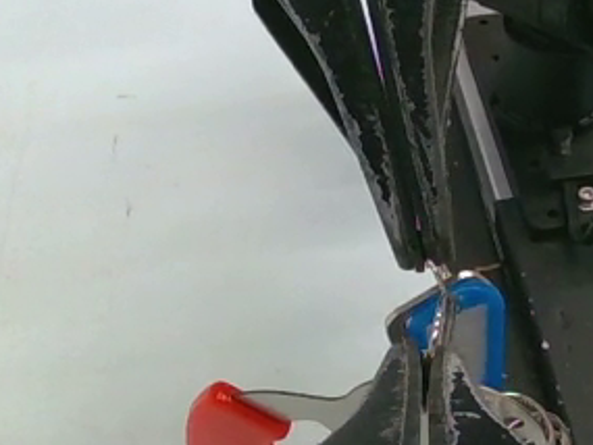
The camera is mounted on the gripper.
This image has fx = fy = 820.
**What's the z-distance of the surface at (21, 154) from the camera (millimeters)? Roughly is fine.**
525

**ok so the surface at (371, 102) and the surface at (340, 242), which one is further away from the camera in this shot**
surface at (340, 242)

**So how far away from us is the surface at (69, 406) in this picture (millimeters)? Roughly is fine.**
396

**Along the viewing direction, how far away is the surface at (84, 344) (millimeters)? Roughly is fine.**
420

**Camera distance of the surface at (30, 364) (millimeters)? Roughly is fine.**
416

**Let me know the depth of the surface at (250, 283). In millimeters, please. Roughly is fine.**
432

